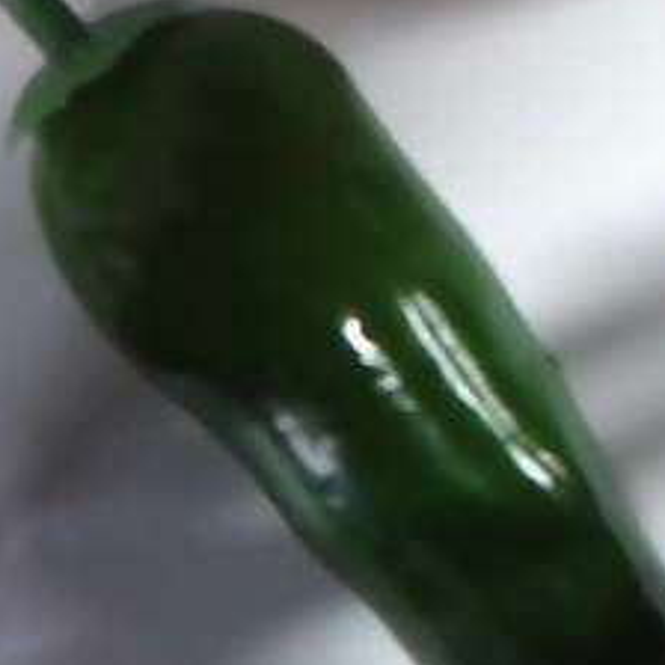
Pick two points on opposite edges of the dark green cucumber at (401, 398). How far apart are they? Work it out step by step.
True size ≈ 2.8 cm
Edges: (268, 498), (518, 312)
Size in pixels = sqrt((518 - 268)^2 + (498 - 312)^2) = 312 px
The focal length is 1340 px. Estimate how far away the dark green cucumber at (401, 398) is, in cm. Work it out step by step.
Distance from the camera = focal length * true size / size in pixels = 1340 * 2.8 / 312 = 12.0 cm
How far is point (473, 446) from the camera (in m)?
0.118
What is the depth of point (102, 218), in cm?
11.5
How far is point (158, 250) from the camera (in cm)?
11.4
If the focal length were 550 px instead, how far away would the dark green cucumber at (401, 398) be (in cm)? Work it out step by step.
Distance from the camera = focal length * true size / size in pixels = 550 * 2.8 / 312 = 4.9 cm
